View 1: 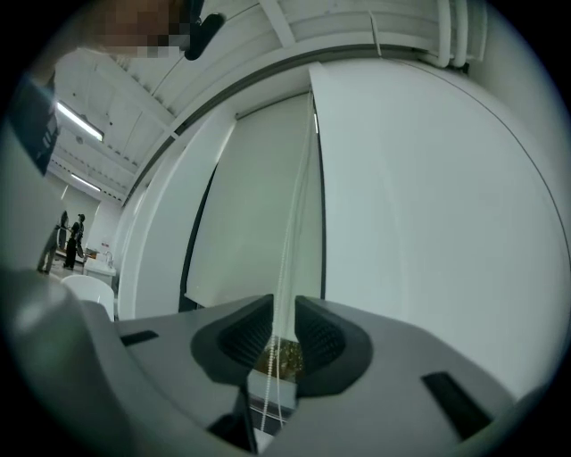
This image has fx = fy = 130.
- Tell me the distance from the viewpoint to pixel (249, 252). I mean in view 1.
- 0.522 m
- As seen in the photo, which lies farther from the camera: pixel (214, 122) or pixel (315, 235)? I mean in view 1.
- Pixel (214, 122)
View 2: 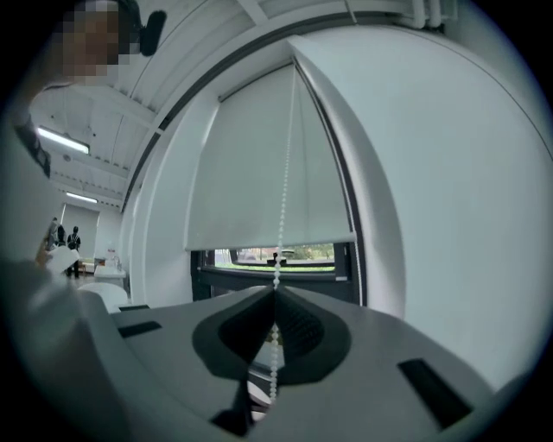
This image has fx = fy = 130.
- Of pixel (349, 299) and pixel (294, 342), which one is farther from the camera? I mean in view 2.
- Pixel (349, 299)
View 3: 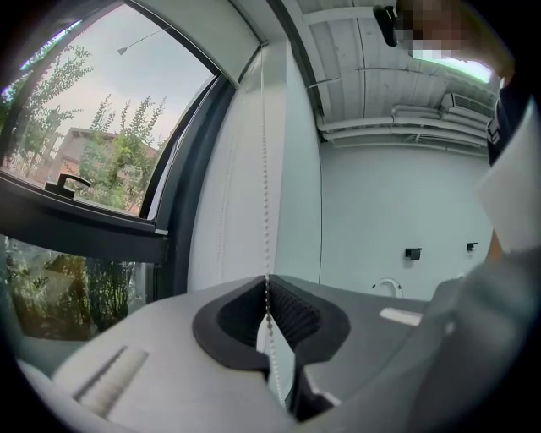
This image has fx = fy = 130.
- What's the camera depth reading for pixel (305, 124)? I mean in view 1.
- 0.646 m
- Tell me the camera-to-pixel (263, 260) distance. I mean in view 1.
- 0.487 m
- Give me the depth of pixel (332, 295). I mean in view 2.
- 0.346 m
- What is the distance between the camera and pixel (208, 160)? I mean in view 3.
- 0.325 m
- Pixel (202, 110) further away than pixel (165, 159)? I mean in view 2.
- Yep
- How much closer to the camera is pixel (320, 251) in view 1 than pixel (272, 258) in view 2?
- 0.296 m
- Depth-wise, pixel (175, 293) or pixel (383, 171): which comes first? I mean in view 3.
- Pixel (175, 293)
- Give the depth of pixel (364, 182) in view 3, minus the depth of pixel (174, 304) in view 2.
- 0.953 m
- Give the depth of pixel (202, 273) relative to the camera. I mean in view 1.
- 0.595 m
